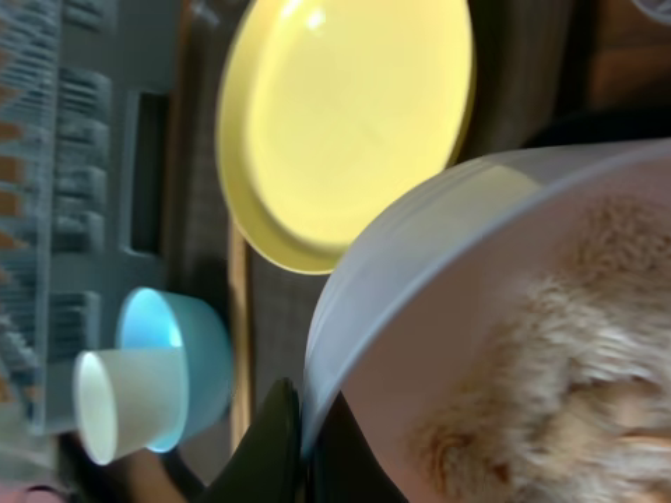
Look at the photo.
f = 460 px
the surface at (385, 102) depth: 23.0 centimetres.
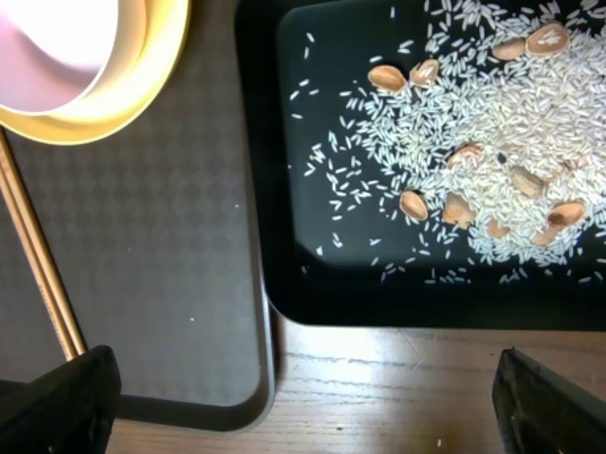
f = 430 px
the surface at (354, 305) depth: 25.8 centimetres.
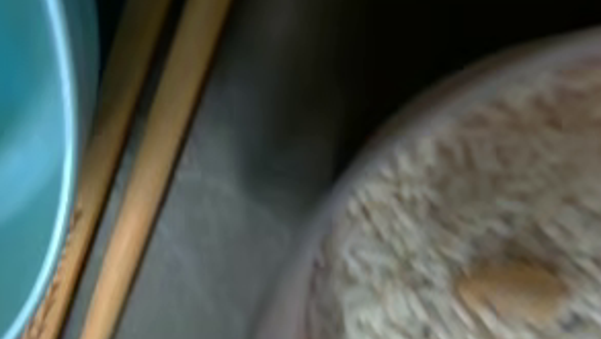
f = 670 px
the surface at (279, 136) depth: 12.7 centimetres.
